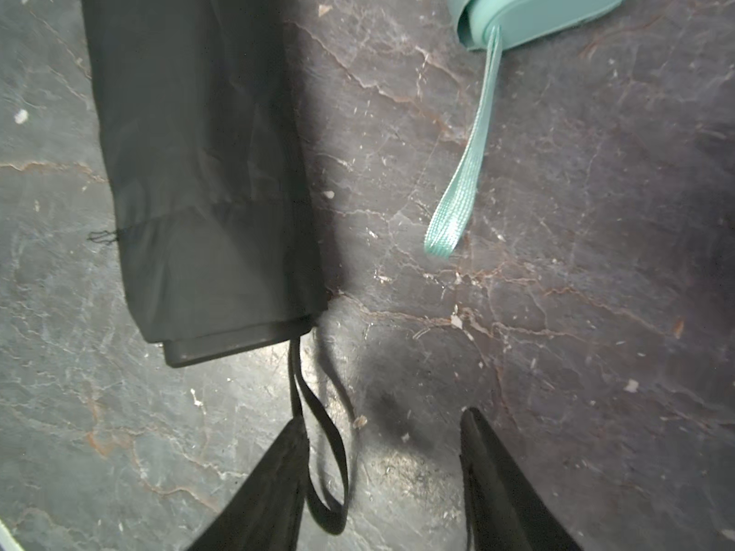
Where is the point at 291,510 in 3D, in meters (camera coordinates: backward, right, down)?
(-0.086, -0.020, 0.059)

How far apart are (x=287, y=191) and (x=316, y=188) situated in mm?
26

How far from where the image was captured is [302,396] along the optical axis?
0.430ft

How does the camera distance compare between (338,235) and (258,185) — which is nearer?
(258,185)

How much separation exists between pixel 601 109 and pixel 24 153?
0.27m

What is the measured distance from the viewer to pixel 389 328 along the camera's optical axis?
126mm

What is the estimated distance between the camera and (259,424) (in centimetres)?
13.6

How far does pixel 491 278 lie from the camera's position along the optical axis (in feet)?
0.39

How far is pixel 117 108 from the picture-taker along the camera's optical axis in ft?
0.35

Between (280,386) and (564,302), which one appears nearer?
(564,302)

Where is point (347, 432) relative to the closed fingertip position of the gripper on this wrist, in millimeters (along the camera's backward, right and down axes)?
(-32, -12, 12)

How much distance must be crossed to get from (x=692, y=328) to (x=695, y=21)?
104 millimetres

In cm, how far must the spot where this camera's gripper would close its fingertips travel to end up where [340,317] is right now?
4.9

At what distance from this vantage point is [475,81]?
121mm

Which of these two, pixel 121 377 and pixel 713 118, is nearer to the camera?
pixel 713 118

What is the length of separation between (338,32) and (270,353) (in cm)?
13.3

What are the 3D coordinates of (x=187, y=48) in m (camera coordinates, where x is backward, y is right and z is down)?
(-0.103, -0.060, -0.071)

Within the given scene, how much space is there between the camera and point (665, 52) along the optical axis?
10.7 centimetres

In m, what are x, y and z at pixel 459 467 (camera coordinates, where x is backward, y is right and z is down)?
(-0.119, 0.036, 0.069)

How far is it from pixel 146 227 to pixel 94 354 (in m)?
0.09

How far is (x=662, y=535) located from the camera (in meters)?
0.11

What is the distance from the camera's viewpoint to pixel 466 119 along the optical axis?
0.12 meters

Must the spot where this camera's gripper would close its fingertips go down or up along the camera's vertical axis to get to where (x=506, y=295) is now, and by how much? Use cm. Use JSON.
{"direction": "up", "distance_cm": 4.1}

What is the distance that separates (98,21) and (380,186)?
0.11m

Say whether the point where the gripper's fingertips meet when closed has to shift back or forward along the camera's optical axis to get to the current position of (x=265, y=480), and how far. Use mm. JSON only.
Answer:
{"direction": "back", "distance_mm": 24}
